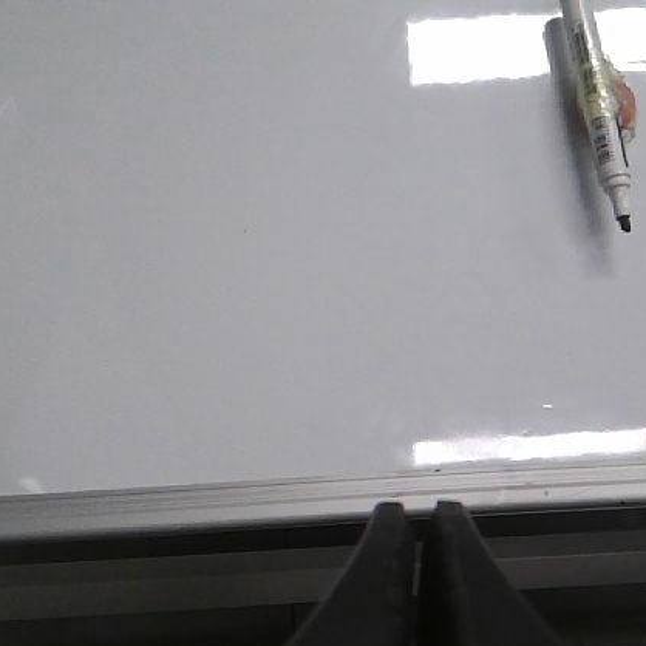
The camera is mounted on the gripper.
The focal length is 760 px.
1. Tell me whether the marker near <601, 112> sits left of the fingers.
nope
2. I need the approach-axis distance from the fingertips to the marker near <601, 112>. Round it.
27 centimeters in the pointing direction.
